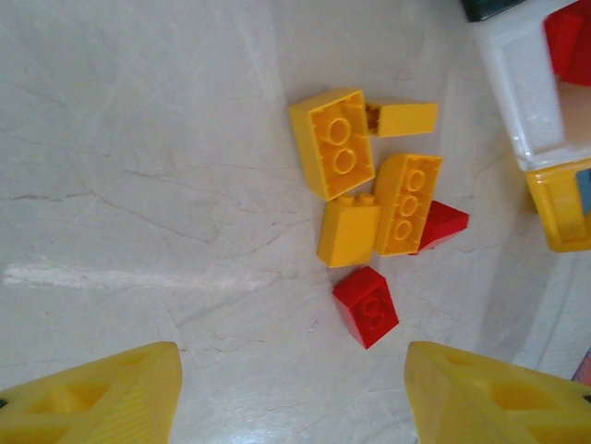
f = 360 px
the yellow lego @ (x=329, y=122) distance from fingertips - 11.6 centimetres
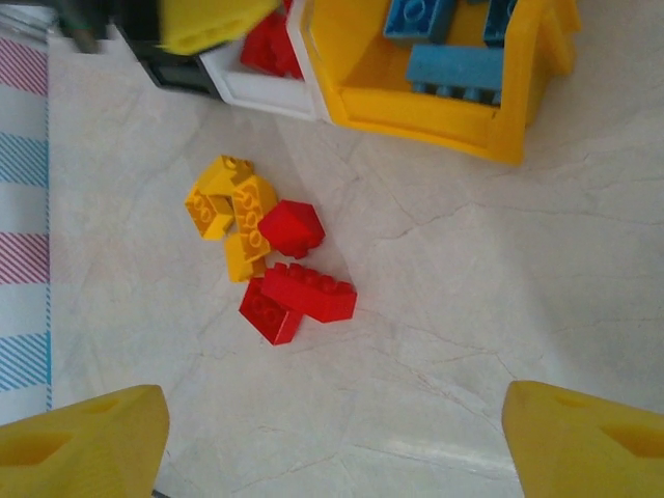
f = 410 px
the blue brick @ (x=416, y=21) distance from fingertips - 22.4 centimetres
